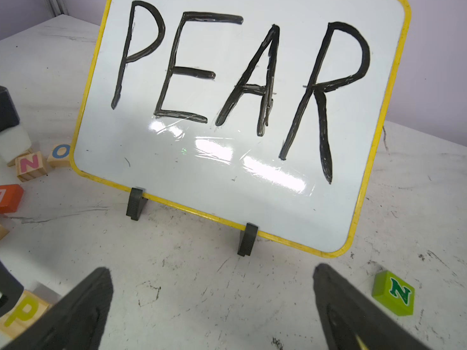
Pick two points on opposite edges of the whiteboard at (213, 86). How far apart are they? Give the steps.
Actual size ≈ 35.0 cm
Edges: (94, 56), (380, 129)
Size in the image = sqrt((380 - 94)^2 + (129 - 56)^2) = 295 px
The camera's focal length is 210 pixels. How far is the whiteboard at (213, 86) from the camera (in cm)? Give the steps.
Depth = focal length * actual size / size in the image = 210 * 35.0 / 295 = 24.9 cm
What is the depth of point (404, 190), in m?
0.341
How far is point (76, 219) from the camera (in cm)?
26.0
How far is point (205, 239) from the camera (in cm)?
26.1
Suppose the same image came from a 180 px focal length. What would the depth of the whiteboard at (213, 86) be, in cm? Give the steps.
Depth = focal length * actual size / size in the image = 180 * 35.0 / 295 = 21.4 cm
